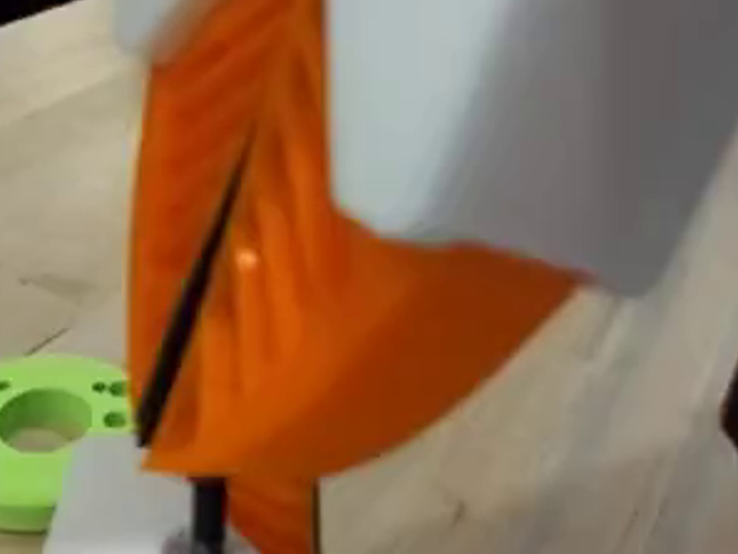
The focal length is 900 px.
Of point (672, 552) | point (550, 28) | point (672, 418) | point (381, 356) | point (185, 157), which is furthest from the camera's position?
point (672, 418)

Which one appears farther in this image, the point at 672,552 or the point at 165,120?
the point at 672,552

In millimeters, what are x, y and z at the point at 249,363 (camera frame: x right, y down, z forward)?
(-16, 12, 121)

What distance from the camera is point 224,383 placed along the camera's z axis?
0.125 metres

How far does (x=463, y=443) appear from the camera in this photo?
411mm

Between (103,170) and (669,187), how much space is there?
0.523m

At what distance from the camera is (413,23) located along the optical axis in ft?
0.294

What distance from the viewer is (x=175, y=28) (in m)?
0.159

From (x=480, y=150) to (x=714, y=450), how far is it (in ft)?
1.273

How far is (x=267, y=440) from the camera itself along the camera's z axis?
0.389 feet

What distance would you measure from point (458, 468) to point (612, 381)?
111 millimetres

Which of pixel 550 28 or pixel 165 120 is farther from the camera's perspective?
pixel 165 120

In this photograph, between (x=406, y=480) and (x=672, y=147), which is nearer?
(x=672, y=147)

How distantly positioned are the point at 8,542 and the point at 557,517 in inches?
8.76

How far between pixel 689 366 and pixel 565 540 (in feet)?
0.504

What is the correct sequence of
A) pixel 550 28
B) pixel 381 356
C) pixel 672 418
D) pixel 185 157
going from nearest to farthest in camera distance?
pixel 550 28 < pixel 381 356 < pixel 185 157 < pixel 672 418

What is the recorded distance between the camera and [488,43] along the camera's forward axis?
0.273 feet

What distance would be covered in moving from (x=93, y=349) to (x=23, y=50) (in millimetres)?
380

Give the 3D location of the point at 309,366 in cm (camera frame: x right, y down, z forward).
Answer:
(-0.7, 1.1, 11.1)

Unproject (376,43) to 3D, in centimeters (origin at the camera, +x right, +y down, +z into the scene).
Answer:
(0.1, -2.4, 9.4)

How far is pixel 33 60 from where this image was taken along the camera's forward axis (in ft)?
2.300

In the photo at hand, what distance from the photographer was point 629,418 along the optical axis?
0.442 m

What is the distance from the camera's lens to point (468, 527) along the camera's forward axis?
1.216ft
